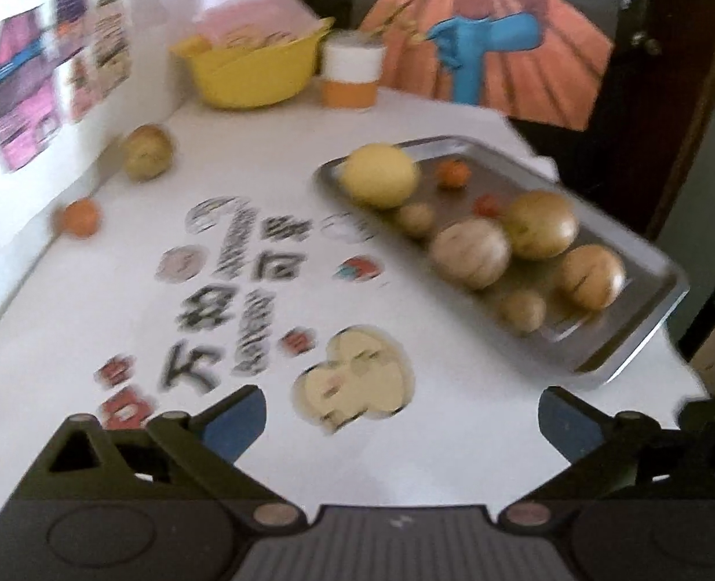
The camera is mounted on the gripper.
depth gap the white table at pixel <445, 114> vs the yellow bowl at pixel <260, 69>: 4.4 inches
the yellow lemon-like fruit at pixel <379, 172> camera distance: 12.8 inches
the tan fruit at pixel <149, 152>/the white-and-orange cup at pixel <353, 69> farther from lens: the white-and-orange cup
